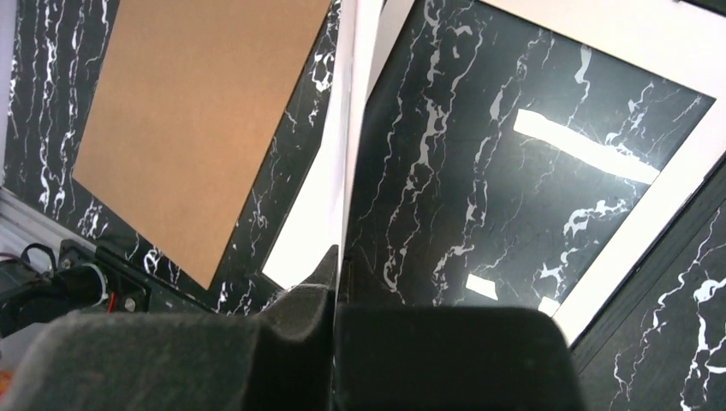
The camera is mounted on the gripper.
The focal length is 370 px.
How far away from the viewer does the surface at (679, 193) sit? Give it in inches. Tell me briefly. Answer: From the lens, the surface at (679, 193) is about 11.6 inches away.
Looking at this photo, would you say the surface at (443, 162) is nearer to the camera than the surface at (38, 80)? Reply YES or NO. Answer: YES.
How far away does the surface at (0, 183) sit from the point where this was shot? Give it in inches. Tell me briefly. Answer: Relative to the camera, the surface at (0, 183) sits at a depth of 25.6 inches.
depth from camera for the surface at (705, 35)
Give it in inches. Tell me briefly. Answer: The surface at (705, 35) lies at roughly 11.0 inches from the camera.
